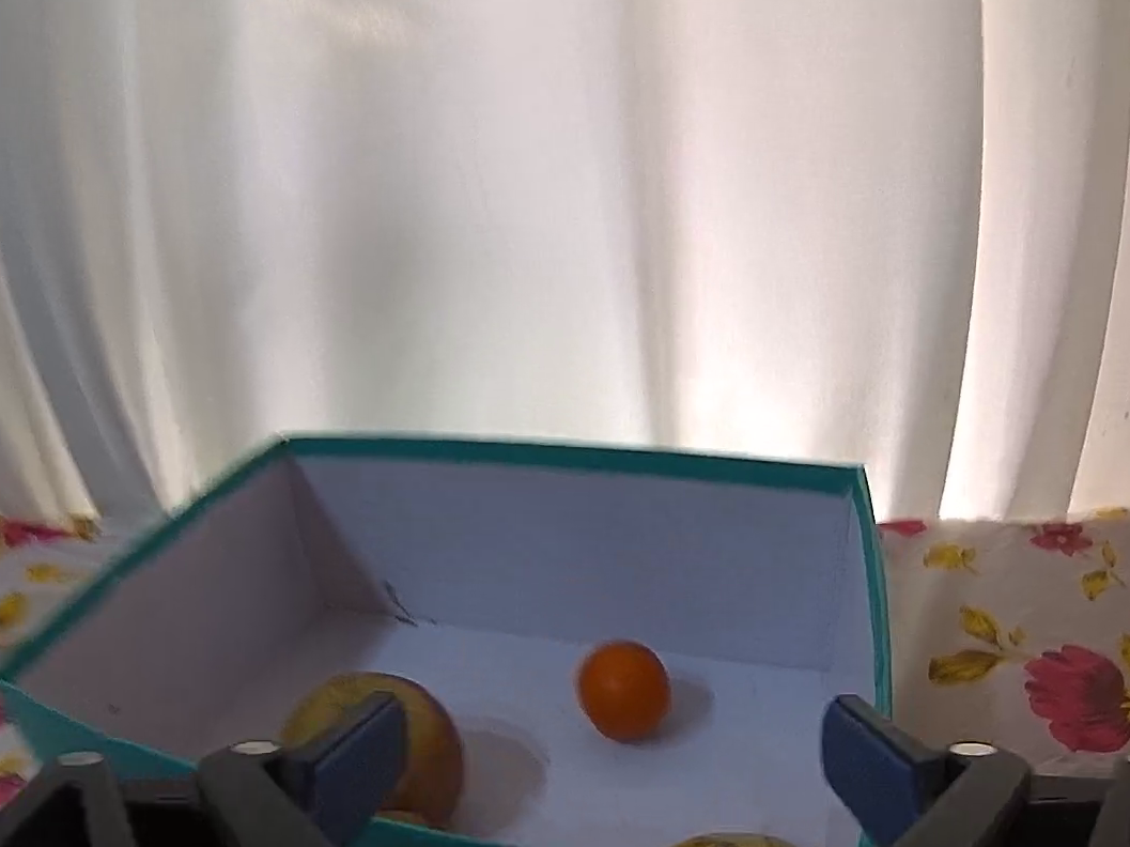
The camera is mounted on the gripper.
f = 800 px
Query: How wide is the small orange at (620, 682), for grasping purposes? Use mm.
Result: 39
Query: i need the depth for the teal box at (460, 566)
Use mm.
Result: 391
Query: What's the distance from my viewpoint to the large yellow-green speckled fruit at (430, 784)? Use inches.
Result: 10.6
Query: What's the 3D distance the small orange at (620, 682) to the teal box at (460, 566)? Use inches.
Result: 4.4
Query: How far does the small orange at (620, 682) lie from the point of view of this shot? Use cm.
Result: 32.4
